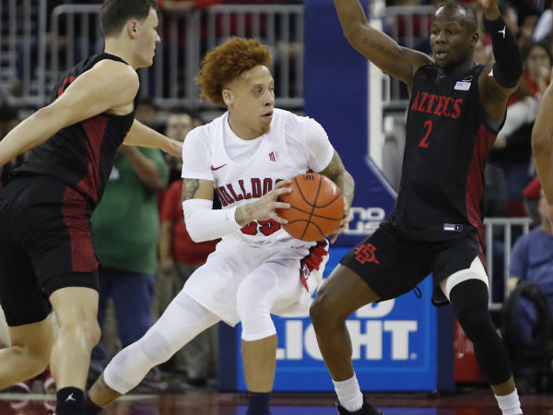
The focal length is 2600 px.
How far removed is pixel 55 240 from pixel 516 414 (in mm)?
2264

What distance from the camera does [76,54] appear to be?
28.4 metres

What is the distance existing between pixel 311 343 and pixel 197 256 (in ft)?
10.7

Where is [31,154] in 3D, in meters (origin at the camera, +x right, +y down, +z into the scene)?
(-1.14, -0.25, 12.12)

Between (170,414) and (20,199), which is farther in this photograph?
(170,414)

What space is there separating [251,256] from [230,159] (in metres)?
0.46

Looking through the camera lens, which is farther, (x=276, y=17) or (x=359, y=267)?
(x=276, y=17)

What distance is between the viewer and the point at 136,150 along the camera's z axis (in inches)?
772

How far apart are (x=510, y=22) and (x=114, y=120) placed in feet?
46.0

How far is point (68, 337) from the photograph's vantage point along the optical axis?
11229 mm

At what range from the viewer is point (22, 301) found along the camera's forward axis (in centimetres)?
1190

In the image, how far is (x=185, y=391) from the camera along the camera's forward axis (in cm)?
2004

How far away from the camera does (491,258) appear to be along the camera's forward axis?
21351 millimetres

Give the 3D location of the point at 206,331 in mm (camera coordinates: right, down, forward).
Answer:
(-567, 1010, 21188)

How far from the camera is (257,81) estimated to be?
39.4 ft

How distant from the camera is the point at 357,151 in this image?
727 inches

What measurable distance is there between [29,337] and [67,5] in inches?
675

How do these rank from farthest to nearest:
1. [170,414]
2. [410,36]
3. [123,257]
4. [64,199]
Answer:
1. [410,36]
2. [123,257]
3. [170,414]
4. [64,199]

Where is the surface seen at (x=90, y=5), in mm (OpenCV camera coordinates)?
(-2044, -2227, 28636)

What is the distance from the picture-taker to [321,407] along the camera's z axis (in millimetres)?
17378

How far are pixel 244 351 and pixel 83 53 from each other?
55.2 feet

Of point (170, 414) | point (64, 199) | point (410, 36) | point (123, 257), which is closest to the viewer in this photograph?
point (64, 199)

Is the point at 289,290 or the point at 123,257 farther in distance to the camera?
the point at 123,257
